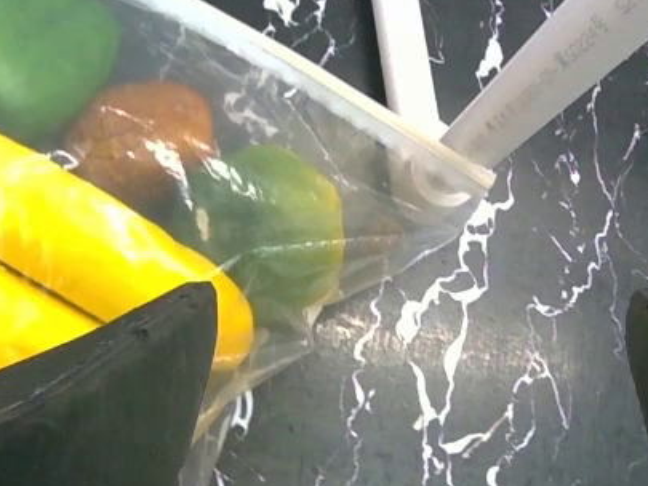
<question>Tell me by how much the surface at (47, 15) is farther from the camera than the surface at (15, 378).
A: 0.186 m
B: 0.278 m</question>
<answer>A</answer>
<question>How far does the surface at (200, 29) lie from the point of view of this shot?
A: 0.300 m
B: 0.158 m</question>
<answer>A</answer>
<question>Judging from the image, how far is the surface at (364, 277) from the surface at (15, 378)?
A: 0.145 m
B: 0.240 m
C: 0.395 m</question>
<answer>B</answer>
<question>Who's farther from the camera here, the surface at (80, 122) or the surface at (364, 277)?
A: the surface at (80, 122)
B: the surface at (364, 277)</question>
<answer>B</answer>
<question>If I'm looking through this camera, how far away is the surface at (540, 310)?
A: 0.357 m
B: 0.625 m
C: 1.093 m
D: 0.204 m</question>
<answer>A</answer>
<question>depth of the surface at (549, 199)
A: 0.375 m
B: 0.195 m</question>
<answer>A</answer>
